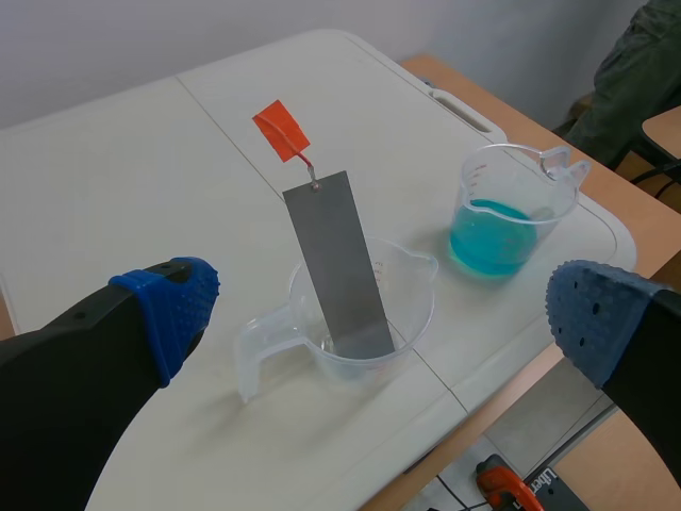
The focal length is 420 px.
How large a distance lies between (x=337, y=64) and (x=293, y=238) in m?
0.32

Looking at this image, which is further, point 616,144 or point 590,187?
point 616,144

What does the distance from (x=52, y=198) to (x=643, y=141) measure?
103.5cm

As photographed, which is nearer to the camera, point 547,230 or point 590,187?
point 547,230

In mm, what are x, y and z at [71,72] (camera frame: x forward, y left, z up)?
(591, 388, 273)

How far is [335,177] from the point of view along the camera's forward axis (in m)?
0.27

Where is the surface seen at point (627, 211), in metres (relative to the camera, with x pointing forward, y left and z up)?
(0.737, -0.504, 0.093)

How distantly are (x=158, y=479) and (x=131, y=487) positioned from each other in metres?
0.02

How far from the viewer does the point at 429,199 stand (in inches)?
17.10

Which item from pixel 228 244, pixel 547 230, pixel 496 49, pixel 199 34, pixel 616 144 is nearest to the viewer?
pixel 547 230

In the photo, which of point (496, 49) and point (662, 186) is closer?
point (662, 186)

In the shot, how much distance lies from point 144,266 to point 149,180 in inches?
4.44

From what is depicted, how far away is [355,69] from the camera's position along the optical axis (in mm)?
575

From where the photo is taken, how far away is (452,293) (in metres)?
0.37

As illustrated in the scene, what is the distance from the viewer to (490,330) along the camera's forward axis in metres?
0.35

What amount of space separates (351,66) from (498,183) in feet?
1.00

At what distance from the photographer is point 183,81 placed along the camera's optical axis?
21.40 inches

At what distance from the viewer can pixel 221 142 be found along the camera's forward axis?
476 millimetres

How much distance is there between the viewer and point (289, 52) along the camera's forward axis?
593mm

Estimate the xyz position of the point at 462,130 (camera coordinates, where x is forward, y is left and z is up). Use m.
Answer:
(0.504, -0.143, 0.161)

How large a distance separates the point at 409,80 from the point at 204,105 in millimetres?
270

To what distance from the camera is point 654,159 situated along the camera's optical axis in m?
0.83

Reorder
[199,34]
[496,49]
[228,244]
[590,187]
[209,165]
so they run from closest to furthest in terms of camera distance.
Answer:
[228,244]
[209,165]
[199,34]
[590,187]
[496,49]
